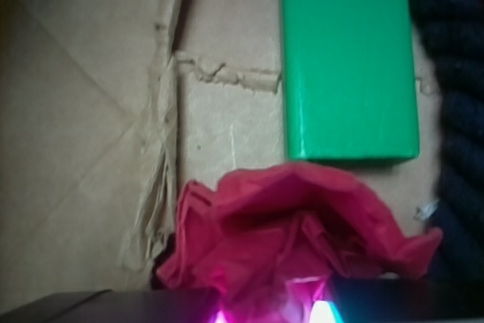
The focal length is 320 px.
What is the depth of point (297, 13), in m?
0.071
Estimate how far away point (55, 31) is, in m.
0.083
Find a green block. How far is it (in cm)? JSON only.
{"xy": [347, 49], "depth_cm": 7.1}
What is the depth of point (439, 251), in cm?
7.5
